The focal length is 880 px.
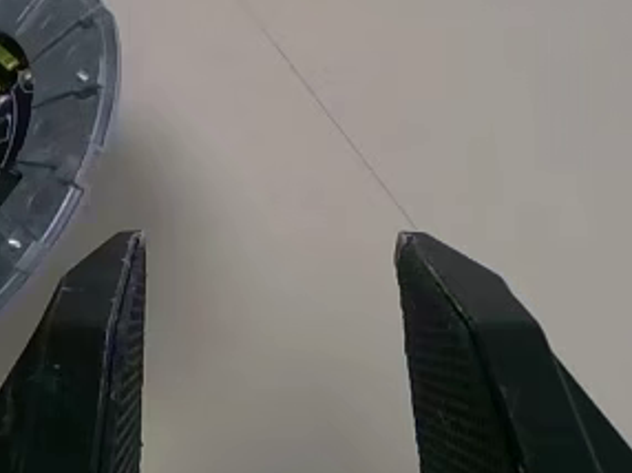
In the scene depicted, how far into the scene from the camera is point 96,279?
8.8 centimetres

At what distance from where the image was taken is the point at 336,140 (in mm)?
283

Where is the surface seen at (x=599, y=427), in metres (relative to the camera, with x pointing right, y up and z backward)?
(0.022, -0.015, -0.076)

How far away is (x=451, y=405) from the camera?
0.085 metres

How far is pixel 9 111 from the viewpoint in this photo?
159mm

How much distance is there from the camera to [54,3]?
0.162 metres

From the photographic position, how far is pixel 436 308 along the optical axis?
0.090 m

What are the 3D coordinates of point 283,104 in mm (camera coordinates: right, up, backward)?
(-11, 43, -283)

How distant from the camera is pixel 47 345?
0.250 feet

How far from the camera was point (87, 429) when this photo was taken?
7.0cm

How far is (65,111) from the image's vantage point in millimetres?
152
